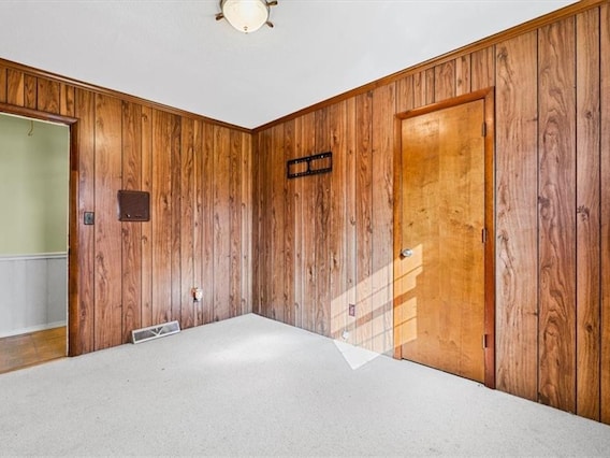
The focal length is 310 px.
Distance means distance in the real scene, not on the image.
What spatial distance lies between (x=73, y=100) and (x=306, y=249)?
2671mm

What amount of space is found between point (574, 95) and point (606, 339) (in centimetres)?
148

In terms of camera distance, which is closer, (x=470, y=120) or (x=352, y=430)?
(x=352, y=430)

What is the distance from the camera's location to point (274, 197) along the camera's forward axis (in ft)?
13.0

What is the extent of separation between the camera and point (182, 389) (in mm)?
2200

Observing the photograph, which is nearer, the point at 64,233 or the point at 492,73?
the point at 492,73

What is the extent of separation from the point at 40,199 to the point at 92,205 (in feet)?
4.28

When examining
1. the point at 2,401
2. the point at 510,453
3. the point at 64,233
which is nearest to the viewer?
the point at 510,453

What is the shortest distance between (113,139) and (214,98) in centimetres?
108

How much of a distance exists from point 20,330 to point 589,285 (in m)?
5.13

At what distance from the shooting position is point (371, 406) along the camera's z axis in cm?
204

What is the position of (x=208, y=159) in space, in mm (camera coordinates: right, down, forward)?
(-1193, -856, 3814)

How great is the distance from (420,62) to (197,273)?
3.12 metres

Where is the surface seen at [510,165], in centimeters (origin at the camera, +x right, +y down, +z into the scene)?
(142, -44, 222)

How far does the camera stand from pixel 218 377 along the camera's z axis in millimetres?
2389

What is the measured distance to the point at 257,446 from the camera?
64.9 inches

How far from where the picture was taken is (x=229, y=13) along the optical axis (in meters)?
1.80

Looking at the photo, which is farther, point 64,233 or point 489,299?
point 64,233

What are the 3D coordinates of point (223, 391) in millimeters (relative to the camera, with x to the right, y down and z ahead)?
(-575, 1150, 2182)

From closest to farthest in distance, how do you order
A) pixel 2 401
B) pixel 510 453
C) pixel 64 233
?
pixel 510 453
pixel 2 401
pixel 64 233

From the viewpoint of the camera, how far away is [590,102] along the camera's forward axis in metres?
1.96

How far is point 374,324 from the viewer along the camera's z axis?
9.68 feet

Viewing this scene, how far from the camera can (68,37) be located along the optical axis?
211 centimetres
